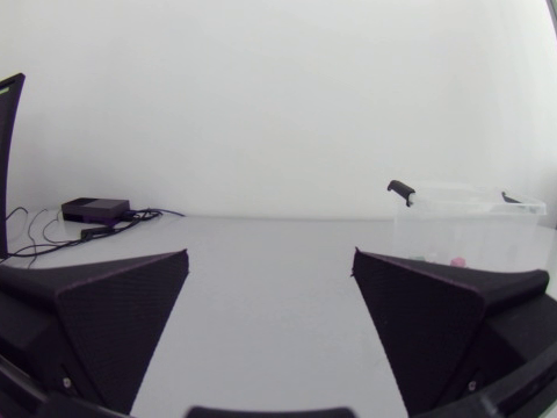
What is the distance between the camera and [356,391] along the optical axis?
225 mm

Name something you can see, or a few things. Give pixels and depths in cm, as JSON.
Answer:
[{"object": "black box", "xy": [95, 210], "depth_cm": 66.8}, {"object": "container", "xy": [467, 218], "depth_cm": 29.8}]

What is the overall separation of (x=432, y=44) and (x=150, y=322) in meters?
0.99

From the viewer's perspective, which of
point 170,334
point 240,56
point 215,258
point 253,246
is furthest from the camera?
point 240,56

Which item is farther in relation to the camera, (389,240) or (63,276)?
(389,240)

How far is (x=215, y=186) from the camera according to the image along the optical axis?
794 mm

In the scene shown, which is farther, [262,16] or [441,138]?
[441,138]

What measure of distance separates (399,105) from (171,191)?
778 mm

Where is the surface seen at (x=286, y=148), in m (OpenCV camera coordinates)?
(0.023, -0.178, 0.757)

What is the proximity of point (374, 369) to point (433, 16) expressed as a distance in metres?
1.01

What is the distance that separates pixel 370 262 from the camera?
9.3 cm

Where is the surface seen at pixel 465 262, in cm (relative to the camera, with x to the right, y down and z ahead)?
(29.6, 9.1, 33.4)

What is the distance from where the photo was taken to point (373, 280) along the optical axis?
3.57 inches

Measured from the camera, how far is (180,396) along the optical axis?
211 millimetres

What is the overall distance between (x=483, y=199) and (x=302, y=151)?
0.51m

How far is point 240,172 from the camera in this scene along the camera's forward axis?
780 millimetres

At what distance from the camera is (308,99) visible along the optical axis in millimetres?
716

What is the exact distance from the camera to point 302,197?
0.80m
